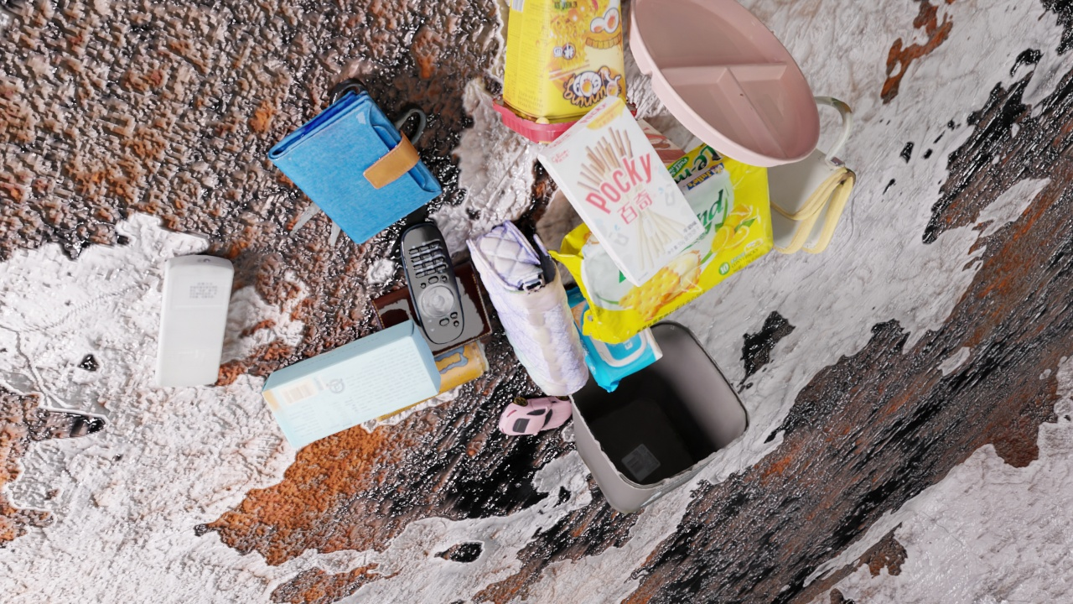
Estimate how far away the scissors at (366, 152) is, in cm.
72.0
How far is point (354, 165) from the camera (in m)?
0.683
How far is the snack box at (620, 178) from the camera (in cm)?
69.4
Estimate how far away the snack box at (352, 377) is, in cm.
82.6
